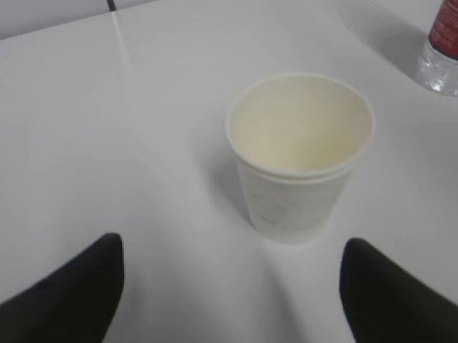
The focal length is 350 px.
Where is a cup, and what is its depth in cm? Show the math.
Position in the image: (299, 128)
Edges: (250, 218), (324, 77)
Size in pixels = √((324 - 250)² + (218 - 77)²) = 159 px
True size ≈ 9.1 cm
Distance = focal length × true size / size in pixels = 350 × 9.1 / 159 = 20.0 cm
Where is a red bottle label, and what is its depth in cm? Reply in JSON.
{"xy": [444, 31], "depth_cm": 27.2}
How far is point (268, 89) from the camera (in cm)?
19.3
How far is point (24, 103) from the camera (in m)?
0.327
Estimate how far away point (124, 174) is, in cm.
25.8
